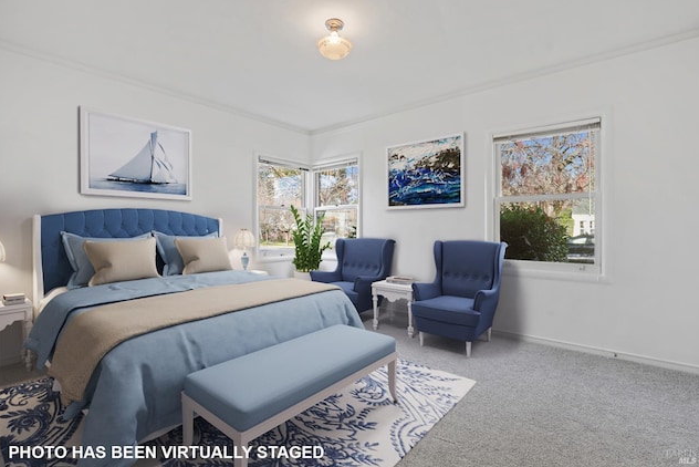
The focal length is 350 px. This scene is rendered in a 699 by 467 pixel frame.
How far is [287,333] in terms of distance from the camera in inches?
93.7

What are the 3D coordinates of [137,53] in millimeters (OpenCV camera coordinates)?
(-1891, -1605, 3128)

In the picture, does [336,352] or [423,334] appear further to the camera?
[423,334]

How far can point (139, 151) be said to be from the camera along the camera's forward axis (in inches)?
148

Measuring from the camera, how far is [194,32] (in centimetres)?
279

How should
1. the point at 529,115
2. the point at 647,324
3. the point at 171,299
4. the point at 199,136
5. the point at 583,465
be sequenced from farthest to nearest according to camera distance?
the point at 199,136
the point at 529,115
the point at 647,324
the point at 171,299
the point at 583,465

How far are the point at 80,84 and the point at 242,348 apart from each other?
3115 mm

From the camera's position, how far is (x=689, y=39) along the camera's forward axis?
2.80 m

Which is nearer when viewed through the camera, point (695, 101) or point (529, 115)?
point (695, 101)

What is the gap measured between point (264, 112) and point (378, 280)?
8.90ft

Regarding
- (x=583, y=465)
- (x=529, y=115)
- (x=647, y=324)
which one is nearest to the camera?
(x=583, y=465)

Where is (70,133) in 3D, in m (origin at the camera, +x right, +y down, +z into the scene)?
(-2.63, -0.94, 3.30)

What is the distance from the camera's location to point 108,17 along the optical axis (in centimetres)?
260

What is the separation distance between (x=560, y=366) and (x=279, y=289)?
2467mm

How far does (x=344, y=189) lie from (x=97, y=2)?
3.51 m

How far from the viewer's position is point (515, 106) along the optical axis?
12.0ft

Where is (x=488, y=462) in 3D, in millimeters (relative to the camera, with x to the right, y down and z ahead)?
(707, 1164, 1776)

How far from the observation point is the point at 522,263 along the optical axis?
3.70 meters

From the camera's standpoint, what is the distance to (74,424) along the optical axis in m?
2.08

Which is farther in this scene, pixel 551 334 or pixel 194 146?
pixel 194 146

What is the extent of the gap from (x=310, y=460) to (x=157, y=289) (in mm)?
1742

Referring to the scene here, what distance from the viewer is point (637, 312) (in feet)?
9.99

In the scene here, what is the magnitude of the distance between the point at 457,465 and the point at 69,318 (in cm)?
241
